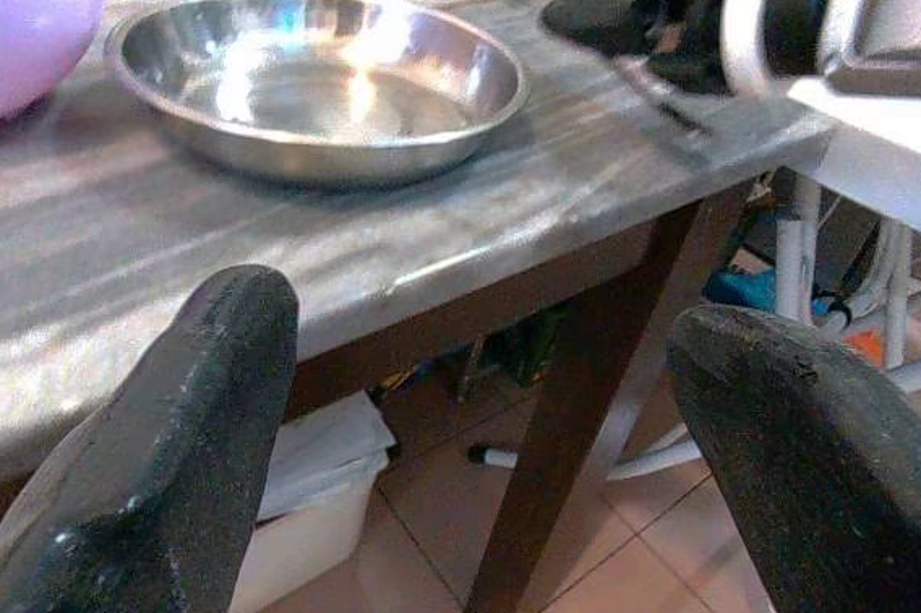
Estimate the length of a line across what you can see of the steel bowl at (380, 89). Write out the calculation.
Real size ~ 14.3 cm
Endpoints: (124, 83), (528, 93)
Size in pixels = sqrt((528 - 124)**2 + (93 - 83)**2) = 404 px
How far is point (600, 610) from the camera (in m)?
0.86
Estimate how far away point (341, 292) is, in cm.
19.3
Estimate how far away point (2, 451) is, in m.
0.14
